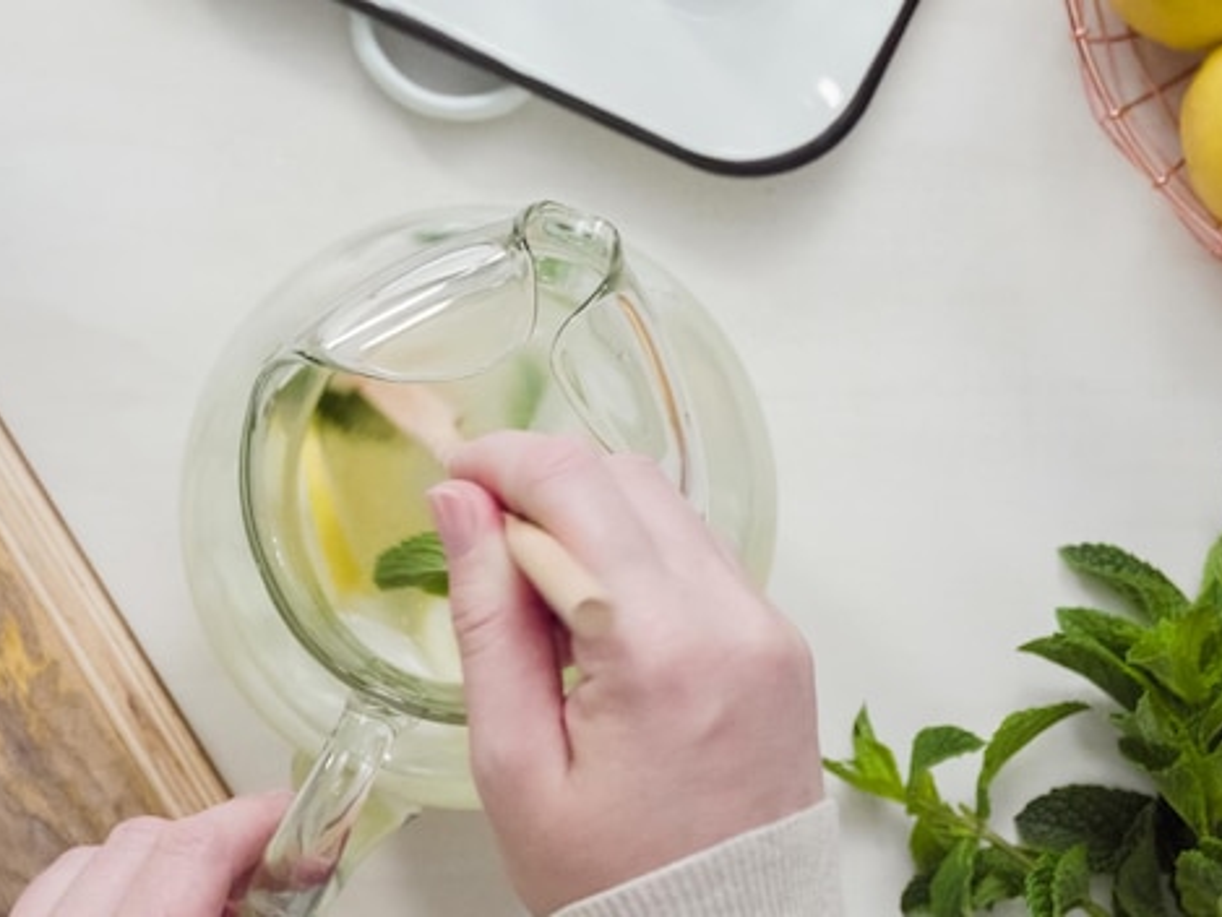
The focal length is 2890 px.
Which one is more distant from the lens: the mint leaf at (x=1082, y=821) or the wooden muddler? the mint leaf
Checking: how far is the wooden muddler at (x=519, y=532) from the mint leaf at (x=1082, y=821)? 31.7 cm
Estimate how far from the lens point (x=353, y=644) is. 87.5 cm
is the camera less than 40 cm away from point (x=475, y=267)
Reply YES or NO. NO
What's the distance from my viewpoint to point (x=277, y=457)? 89.6 cm
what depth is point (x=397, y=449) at 88.5 cm
